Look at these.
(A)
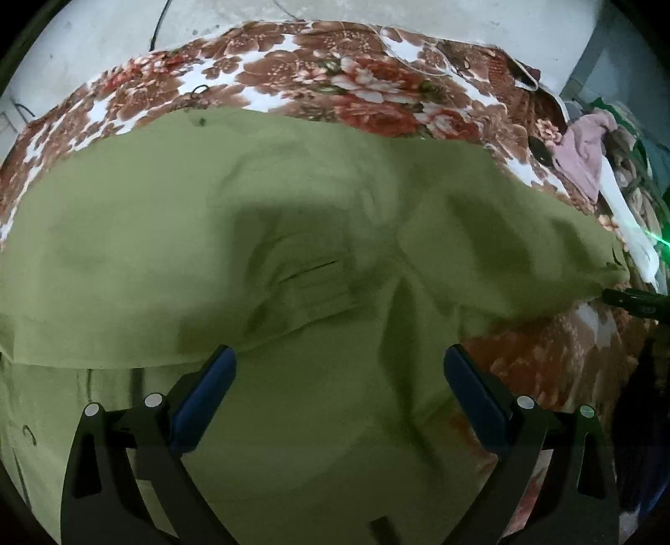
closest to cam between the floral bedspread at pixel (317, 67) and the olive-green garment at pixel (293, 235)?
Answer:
The olive-green garment
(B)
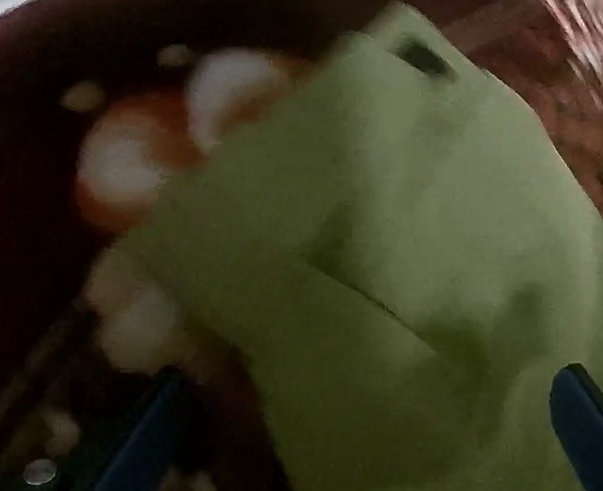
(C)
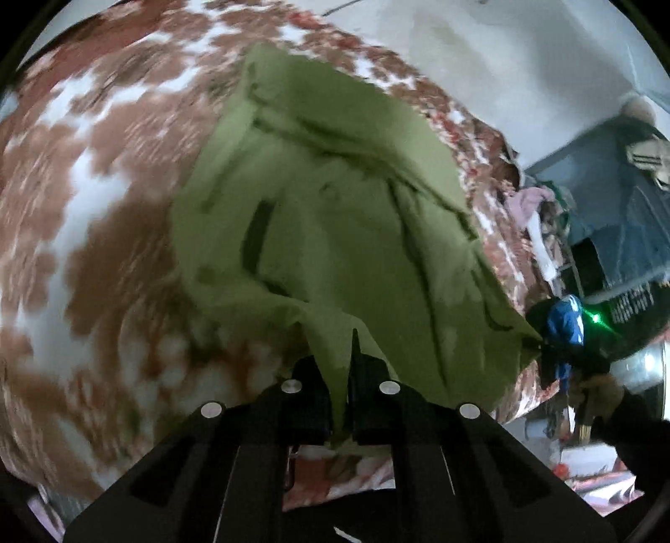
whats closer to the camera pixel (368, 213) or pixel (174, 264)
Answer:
Pixel (174, 264)
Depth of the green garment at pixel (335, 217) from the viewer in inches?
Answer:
12.8 inches
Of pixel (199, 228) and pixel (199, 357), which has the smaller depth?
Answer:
Pixel (199, 357)
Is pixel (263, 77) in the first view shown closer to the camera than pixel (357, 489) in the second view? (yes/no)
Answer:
No
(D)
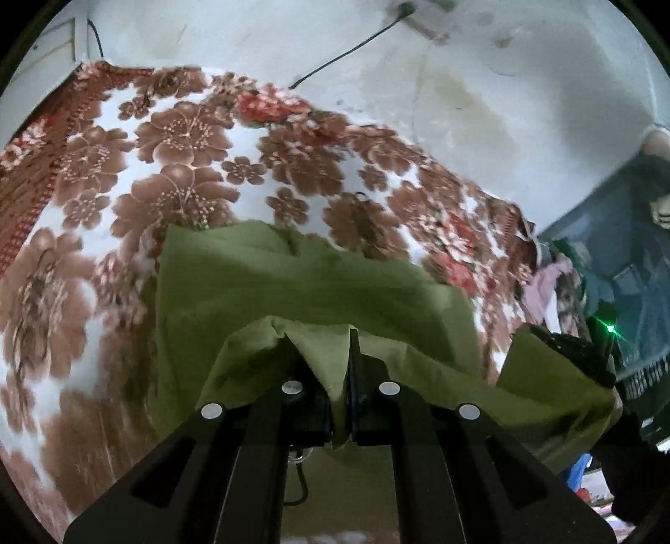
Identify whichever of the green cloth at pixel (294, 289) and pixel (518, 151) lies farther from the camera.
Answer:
Pixel (518, 151)
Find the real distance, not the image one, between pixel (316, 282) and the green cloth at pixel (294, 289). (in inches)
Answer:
1.3 inches
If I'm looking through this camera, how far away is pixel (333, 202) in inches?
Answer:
20.4 inches
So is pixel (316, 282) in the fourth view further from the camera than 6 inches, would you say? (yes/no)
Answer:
Yes
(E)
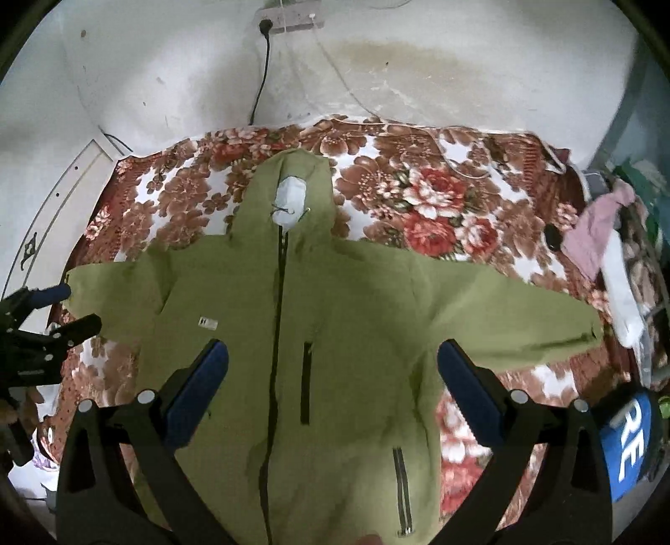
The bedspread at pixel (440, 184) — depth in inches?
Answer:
25.9 inches
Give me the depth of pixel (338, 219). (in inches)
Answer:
24.9 inches
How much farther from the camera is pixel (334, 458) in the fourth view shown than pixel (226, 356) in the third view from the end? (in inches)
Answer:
2.8 inches
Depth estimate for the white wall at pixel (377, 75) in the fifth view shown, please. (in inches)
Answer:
23.3 inches
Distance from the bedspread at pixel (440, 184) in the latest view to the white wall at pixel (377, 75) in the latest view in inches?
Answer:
14.9 inches
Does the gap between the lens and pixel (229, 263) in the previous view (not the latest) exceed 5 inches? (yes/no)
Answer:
Yes
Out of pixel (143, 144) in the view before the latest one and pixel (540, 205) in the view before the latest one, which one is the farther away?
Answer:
Pixel (540, 205) in the view before the latest one
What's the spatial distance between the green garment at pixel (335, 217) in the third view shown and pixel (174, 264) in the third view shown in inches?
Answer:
8.0 inches
